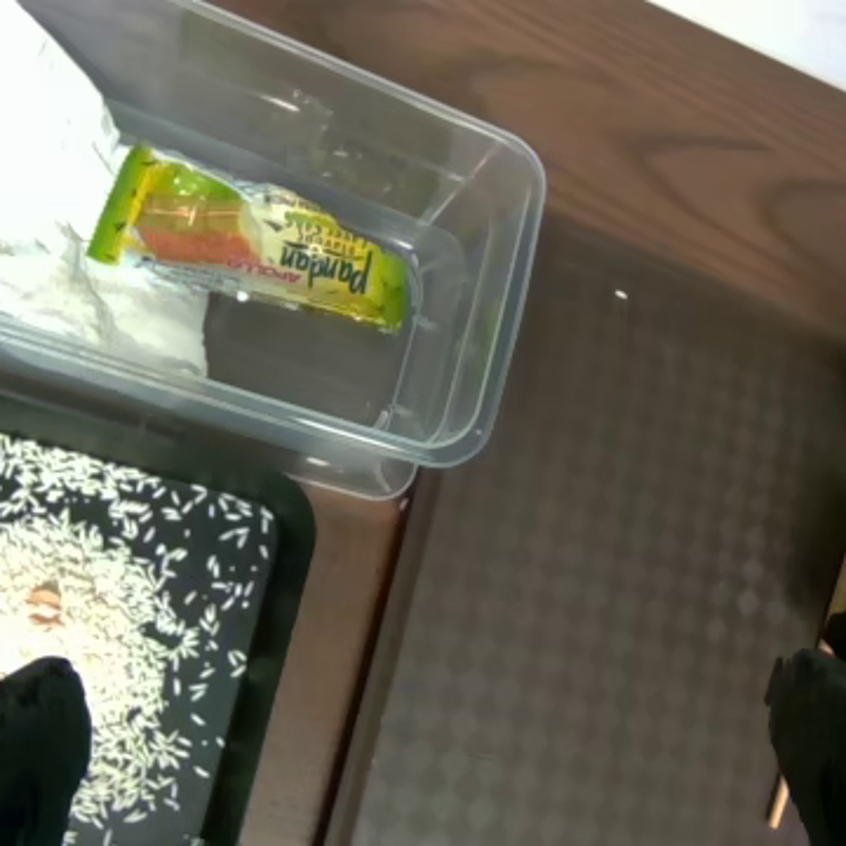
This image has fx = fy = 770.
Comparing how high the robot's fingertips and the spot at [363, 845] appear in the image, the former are higher.
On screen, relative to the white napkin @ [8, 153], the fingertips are lower.
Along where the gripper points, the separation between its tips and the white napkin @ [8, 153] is 9.6 in.
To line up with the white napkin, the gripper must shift left.
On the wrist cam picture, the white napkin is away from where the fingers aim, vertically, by 1.5 in up.
